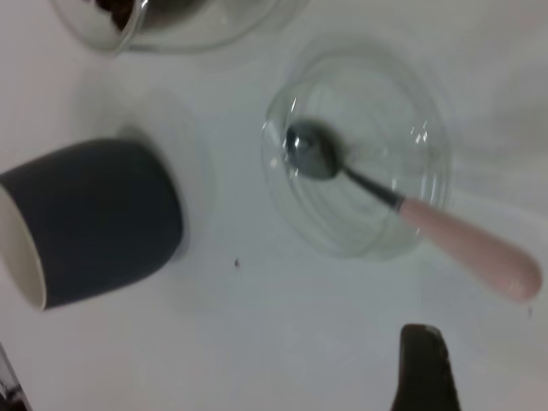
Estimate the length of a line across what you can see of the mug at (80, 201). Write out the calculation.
Actual span ≈ 8.7 cm
Edges: (63, 150), (110, 290)
Span in pixels = √((110 − 63)² + (290 − 150)²) = 148 px
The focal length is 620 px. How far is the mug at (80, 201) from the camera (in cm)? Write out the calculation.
Depth = focal length × actual span / span in pixels = 620 × 8.7 / 148 = 36.4 cm
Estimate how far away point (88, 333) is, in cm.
59.1
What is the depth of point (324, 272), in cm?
30.5
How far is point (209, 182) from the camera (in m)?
0.35
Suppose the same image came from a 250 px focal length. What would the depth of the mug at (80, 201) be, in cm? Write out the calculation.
Depth = focal length × actual span / span in pixels = 250 × 8.7 / 148 = 14.7 cm
